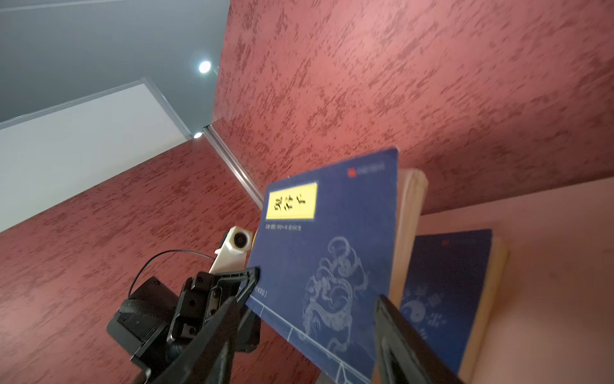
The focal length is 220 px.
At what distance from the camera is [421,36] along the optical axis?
0.936 feet

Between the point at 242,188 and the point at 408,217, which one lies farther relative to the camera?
the point at 242,188

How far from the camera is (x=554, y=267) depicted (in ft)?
0.491

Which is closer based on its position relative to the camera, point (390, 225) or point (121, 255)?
point (390, 225)

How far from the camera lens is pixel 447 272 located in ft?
0.618

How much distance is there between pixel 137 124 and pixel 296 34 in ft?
2.242

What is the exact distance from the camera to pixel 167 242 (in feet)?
2.319

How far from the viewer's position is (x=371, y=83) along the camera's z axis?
357 millimetres

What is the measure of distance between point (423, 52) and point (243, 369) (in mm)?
913

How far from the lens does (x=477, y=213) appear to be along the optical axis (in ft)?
0.803

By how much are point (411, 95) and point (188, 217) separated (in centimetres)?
74.6

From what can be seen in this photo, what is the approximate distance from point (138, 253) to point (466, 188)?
2.809 ft

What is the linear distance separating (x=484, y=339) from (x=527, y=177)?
0.260 meters

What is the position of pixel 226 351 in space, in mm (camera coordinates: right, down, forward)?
(-29, 58, 82)

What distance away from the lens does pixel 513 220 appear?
0.204 metres

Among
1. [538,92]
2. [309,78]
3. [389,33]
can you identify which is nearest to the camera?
[538,92]

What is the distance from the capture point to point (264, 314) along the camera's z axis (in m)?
0.187

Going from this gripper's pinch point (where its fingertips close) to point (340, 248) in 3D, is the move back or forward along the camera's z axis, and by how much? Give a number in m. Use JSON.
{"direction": "forward", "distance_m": 0.052}

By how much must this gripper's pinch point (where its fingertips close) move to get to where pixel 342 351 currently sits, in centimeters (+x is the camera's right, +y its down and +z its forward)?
(2.1, 3.4, 2.3)

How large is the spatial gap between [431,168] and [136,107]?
37.28 inches

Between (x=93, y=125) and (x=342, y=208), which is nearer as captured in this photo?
(x=342, y=208)

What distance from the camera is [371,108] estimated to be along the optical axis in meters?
0.379

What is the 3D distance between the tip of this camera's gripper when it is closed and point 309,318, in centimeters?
6.1

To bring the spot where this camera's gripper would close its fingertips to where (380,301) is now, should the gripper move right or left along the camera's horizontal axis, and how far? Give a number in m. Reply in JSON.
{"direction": "right", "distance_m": 0.031}

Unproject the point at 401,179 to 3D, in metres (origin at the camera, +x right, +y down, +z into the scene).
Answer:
(0.061, -0.005, 0.133)

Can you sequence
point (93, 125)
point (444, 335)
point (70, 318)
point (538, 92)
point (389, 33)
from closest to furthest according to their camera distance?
point (444, 335) → point (538, 92) → point (389, 33) → point (70, 318) → point (93, 125)

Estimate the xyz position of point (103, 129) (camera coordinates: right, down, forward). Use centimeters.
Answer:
(-65.9, -18.1, 71.0)
